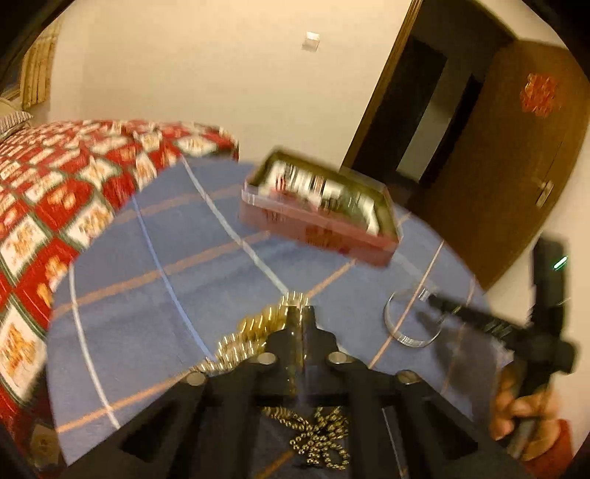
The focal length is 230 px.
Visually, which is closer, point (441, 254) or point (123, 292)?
point (123, 292)

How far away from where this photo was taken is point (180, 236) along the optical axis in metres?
0.213

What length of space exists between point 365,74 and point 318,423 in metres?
1.464

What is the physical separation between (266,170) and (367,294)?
244mm

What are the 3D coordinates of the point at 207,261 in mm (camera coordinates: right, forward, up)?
(-86, 206, -7)

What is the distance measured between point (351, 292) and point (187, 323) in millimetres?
165

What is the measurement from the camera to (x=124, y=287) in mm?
150

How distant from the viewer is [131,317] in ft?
0.451

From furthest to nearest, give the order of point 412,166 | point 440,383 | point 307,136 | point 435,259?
point 412,166, point 307,136, point 435,259, point 440,383

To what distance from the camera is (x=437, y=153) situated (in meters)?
2.528

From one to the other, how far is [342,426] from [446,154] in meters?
3.506

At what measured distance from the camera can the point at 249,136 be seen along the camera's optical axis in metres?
1.283

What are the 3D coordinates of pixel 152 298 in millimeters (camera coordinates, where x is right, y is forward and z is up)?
(-120, 157, -37)

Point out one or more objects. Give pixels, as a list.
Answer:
- gold bead necklace (254, 328)
- dark wooden door (508, 155)

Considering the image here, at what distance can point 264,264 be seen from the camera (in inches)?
8.99

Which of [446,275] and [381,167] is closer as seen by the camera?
[446,275]

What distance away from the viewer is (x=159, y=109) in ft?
3.658

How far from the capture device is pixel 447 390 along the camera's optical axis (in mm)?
167
